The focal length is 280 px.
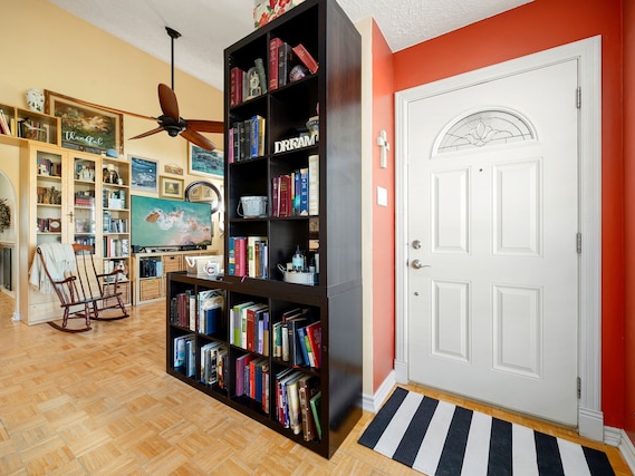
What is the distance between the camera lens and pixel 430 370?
2.04 m

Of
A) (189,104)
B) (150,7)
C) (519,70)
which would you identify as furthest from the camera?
(189,104)

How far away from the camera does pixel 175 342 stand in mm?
2168

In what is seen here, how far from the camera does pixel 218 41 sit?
131 inches

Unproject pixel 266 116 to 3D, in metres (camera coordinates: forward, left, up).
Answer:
(1.77, 0.33, 0.78)

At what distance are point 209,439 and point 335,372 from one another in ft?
2.60

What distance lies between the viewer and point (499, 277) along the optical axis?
1.82m

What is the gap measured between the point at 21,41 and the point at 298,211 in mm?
4413

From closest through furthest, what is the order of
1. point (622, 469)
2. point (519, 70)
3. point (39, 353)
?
point (622, 469), point (519, 70), point (39, 353)

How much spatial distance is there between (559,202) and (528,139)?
1.39ft

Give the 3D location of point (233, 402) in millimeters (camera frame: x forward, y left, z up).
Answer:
(1771, 534, -1054)

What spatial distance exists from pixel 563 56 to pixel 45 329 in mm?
5249

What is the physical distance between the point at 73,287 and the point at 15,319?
71cm

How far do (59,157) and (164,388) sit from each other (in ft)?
11.4

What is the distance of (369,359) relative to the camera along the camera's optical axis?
70.9 inches

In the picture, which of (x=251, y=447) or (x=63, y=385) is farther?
(x=63, y=385)

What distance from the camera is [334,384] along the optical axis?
1443 mm

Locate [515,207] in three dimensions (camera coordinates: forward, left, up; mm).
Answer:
(1768, -1258, 193)

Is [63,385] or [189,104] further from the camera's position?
[189,104]

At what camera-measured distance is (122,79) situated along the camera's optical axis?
4084 mm

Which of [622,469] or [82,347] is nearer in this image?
[622,469]

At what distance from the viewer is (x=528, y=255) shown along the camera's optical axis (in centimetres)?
173

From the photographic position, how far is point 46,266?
126 inches
